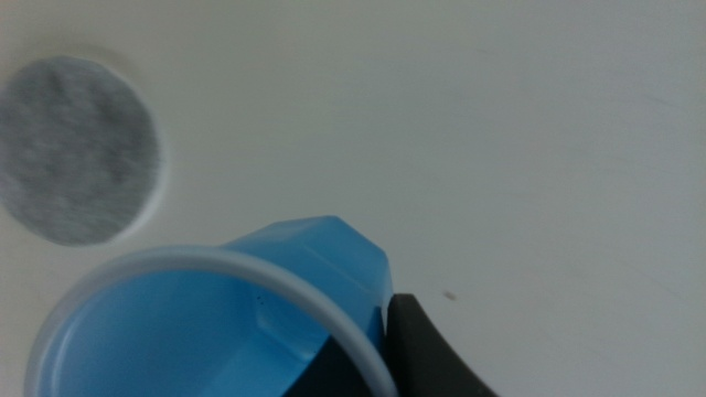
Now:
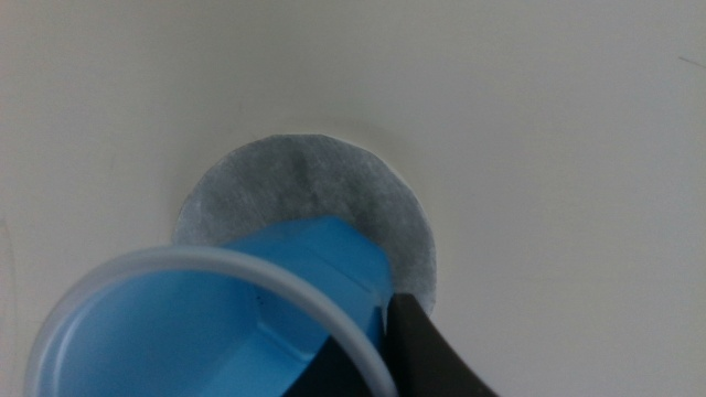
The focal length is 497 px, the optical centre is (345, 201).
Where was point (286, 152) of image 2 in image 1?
[48, 78]
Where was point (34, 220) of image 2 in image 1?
out of view
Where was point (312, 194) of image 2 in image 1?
[69, 104]
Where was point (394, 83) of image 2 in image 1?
[117, 24]
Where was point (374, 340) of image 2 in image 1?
on the gripper
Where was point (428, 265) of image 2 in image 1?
[156, 143]
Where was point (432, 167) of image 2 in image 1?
[150, 76]
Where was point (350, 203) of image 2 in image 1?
[94, 106]
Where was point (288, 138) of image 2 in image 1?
[48, 68]
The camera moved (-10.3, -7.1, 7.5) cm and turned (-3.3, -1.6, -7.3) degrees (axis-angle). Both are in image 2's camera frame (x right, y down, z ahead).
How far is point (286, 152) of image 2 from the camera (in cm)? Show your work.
Same point in image 1: (48, 78)
Lens distortion: small
Corrected for the turn = (48, 78) rotated by (3.3, 1.6, 7.3) degrees = (81, 13)
Parallax in x = 81 - 286 = -205 px
Pixels from centre = 81 - 345 = -264 px
Depth = (focal length * move right - pixels from centre * move ahead) / parallax = (497 * (-10.3) - (-264) * 7.5) / (-205) = (-5119.1 - (-1980)) / (-205) = -3139.1 / (-205) = 15.3 cm
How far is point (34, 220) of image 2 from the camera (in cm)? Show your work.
Same point in image 1: out of view, so can't triangulate
Estimated depth: about 17.3 cm
